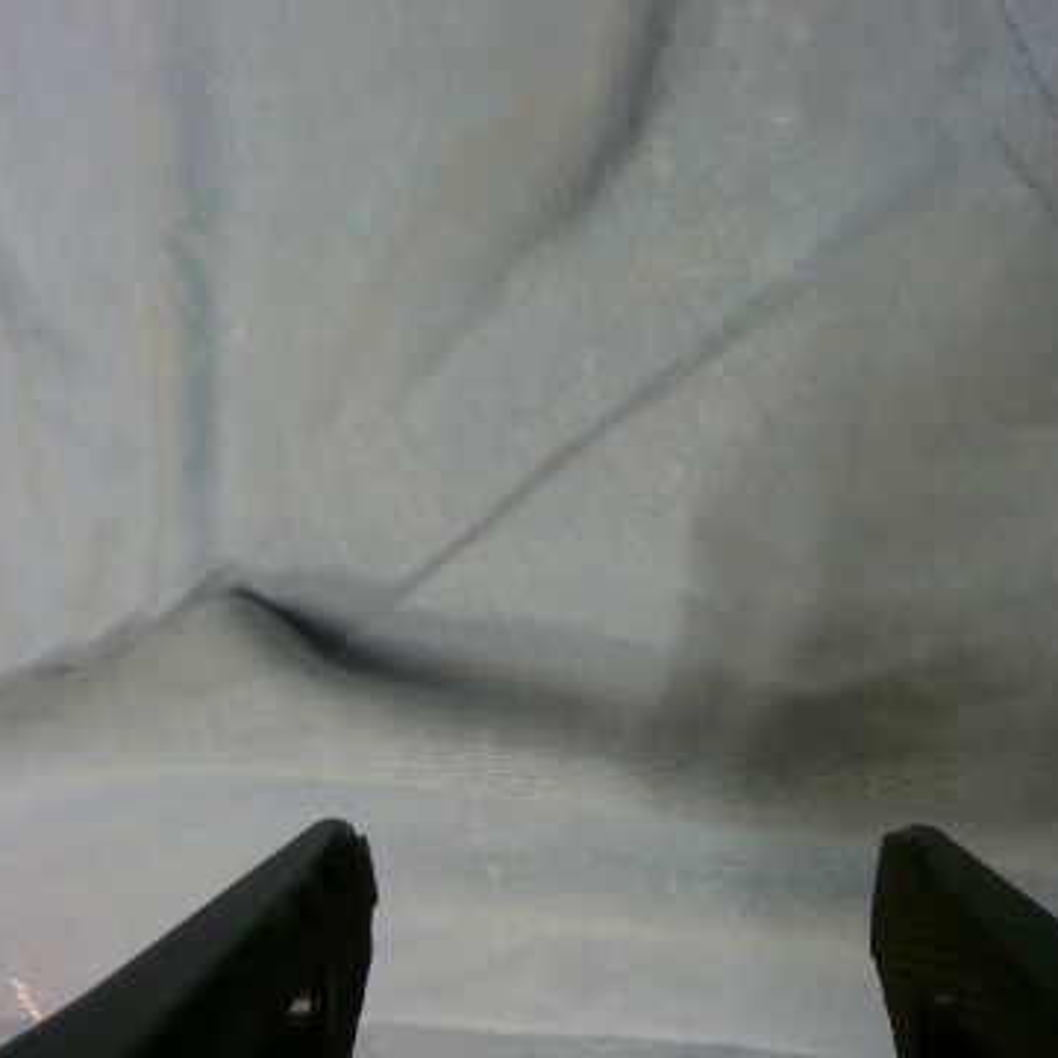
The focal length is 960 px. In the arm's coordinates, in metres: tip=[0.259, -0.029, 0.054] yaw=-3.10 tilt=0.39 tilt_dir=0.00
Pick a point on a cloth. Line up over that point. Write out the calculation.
Cloth: at (639, 445)
Going straight down, the gripper lands at: (781, 593)
Error right in the picture ≈ -0.025 m
Error up in the picture ≈ 0.021 m
Picture right, in the arm's axes = (cos(yaw), sin(yaw)) = (cos(-3.10), sin(-3.10)) = (-0.999, -0.042)
Picture up, in the arm's axes = (-sin(yaw), cos(yaw)) = (0.042, -0.999)
Move = error right · picture right + error up · picture up = -0.025 · (-0.999, -0.042) + 0.021 · (0.042, -0.999) = (0.026, -0.020) m
Goal = tip + move = (0.259, -0.029) + (0.026, -0.020) = (0.285, -0.049) m
Length of the move = √(0.026² + (-0.020)²) = 0.033 m
Lined up before moving (within 0.02 m)? 0.033 ≥ 0.02, so no
